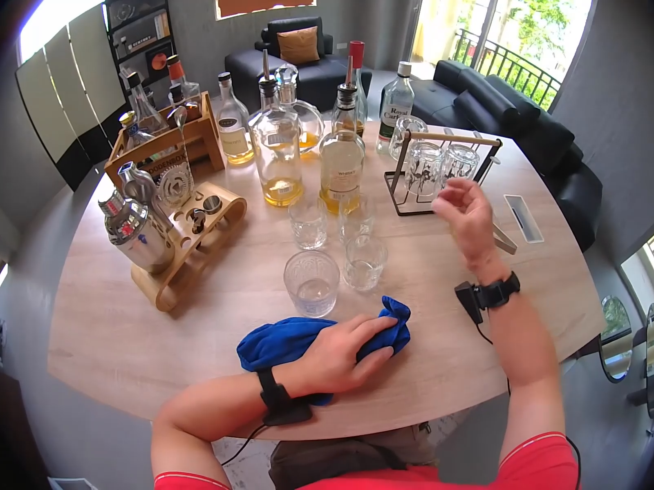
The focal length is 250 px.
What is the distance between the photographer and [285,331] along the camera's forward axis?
35.2cm

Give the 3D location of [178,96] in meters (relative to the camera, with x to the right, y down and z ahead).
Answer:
(-0.336, -0.325, 0.410)

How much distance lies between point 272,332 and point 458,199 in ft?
1.193

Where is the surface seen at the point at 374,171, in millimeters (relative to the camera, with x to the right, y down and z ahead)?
(114, -179, 585)

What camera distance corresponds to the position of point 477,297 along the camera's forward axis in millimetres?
323

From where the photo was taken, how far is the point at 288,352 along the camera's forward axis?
337 mm

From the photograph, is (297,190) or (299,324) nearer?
(299,324)

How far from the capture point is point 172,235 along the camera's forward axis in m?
0.406

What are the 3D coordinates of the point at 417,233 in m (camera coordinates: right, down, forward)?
(0.186, -0.023, 0.493)

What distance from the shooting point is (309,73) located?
161.6cm

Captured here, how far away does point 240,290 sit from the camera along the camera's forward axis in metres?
0.430

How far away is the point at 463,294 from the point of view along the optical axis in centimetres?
33.8

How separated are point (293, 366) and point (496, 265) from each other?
0.314 m

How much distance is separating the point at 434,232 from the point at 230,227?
0.426 metres

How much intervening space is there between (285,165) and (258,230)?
0.154 meters

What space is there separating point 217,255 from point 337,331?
0.922ft

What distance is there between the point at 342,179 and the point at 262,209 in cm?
19.4

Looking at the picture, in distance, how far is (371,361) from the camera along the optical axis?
30.2cm

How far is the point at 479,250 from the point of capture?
299 mm
